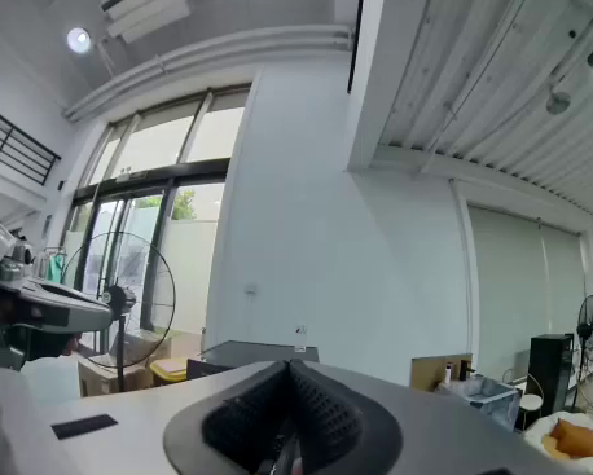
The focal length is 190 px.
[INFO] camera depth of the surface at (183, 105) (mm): 3063
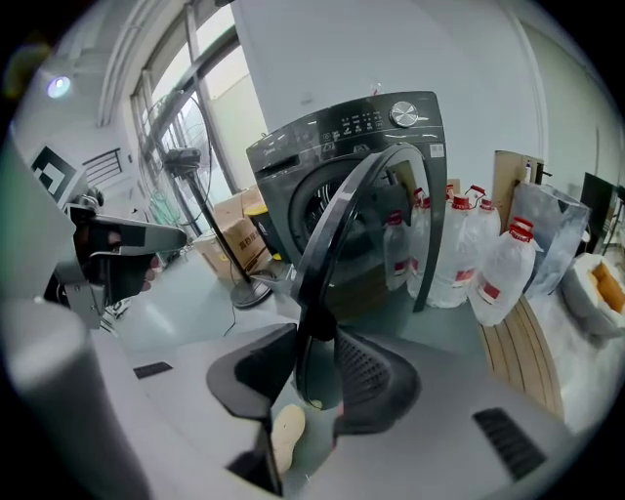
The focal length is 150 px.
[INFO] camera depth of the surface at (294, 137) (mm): 369
